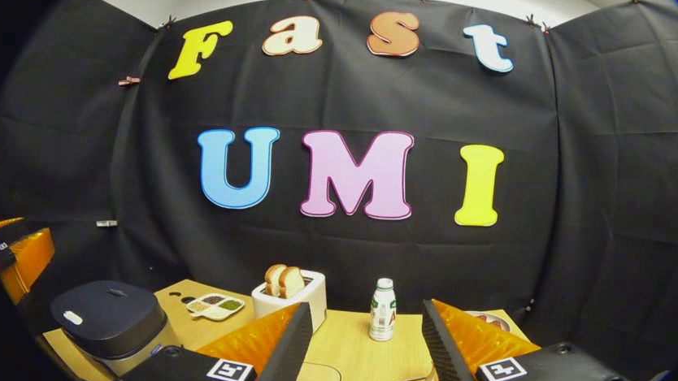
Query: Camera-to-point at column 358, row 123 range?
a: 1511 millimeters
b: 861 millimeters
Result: b: 861 millimeters
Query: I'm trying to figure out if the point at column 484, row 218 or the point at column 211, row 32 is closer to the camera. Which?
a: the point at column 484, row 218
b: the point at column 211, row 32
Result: a: the point at column 484, row 218
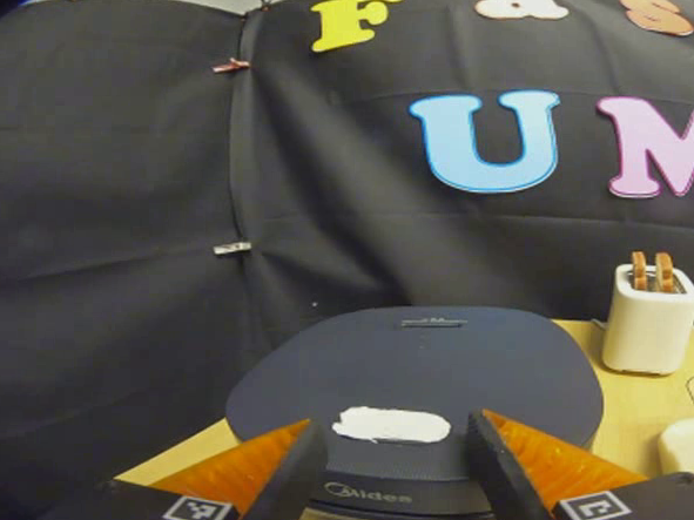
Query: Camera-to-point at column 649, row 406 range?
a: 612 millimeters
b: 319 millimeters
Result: b: 319 millimeters
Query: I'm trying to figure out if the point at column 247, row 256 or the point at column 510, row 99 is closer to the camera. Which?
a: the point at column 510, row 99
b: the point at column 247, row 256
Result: a: the point at column 510, row 99
